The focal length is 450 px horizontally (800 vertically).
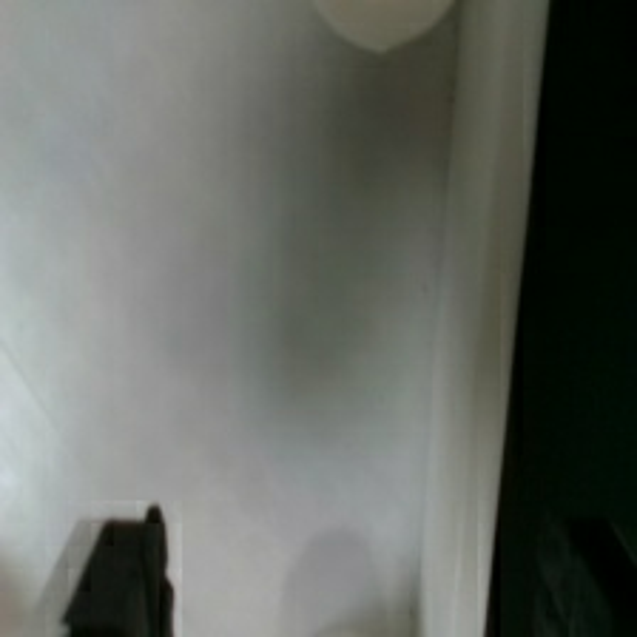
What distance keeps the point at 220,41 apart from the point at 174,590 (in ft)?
0.257

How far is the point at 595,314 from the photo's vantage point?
106mm

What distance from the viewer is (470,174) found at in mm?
93

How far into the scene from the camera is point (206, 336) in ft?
0.348

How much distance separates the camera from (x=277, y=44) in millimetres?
95

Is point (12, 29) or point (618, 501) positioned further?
point (618, 501)

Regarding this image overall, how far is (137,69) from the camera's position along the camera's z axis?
0.095 meters

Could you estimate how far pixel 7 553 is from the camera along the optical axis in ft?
0.380

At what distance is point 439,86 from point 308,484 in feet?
0.201

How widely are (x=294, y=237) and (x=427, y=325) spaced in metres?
0.033

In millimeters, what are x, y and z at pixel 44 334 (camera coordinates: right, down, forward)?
(-66, 3, 106)

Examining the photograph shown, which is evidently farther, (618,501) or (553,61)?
(618,501)

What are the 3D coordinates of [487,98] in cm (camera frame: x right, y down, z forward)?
(3.4, -2.5, 9.2)

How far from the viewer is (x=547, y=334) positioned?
0.106 m

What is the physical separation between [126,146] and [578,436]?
0.371 ft

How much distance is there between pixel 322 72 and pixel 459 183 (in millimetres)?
32

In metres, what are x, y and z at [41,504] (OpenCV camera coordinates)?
(-0.071, 0.027, 0.113)

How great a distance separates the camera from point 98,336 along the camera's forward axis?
0.106 meters

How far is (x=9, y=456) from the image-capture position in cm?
11.1

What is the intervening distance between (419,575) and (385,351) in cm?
3.6
